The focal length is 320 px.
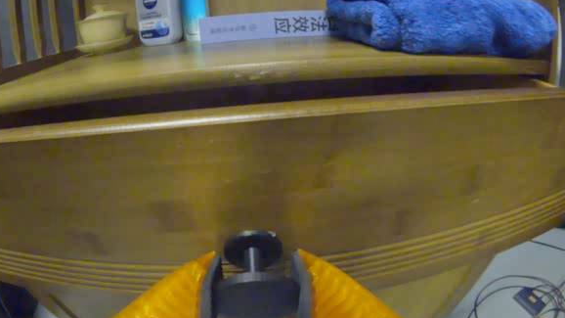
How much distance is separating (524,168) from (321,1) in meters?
0.454

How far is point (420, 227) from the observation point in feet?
0.541

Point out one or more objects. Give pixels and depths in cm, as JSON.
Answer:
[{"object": "drawer", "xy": [252, 184], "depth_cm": 13.3}, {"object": "cup", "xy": [103, 27], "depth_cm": 36.3}, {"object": "towel", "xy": [444, 18], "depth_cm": 17.5}]

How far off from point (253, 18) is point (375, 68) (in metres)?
0.212

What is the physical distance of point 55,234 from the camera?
0.457 ft

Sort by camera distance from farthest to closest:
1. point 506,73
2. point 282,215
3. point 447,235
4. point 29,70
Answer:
point 29,70 → point 506,73 → point 447,235 → point 282,215

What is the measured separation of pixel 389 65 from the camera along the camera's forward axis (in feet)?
0.599

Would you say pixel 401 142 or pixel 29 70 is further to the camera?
pixel 29 70

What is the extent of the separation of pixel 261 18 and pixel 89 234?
1.015 feet

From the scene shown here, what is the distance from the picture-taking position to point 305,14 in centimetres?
33.4

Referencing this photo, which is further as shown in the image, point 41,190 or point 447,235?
point 447,235

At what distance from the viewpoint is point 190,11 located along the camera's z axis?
397mm

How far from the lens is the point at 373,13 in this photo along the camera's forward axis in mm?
196

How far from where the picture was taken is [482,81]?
0.200 m

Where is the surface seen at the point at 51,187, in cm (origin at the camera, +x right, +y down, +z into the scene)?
(-11.1, 1.8, 12.5)

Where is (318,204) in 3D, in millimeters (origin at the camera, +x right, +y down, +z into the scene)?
(16, 24, 144)

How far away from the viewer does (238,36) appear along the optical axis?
33.9 cm

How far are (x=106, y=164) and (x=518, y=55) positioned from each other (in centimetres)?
29.0
